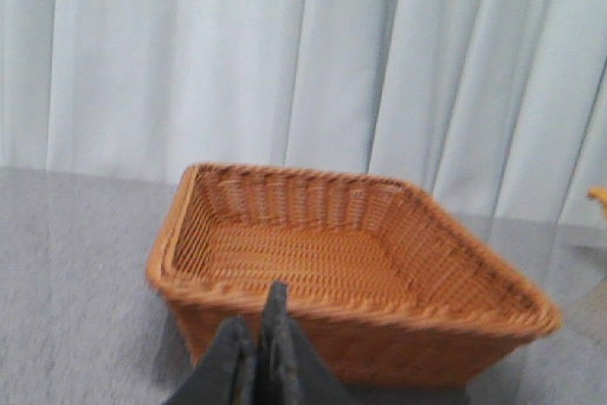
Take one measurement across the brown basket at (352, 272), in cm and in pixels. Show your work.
Physical size ≈ 24.0 cm
Edge pixels: (149, 259), (545, 296)
Apparent size = √((545 - 149)² + (296 - 259)²) = 398 px
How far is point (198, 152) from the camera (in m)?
0.789
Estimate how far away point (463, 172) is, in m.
0.810
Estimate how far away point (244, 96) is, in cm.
76.2
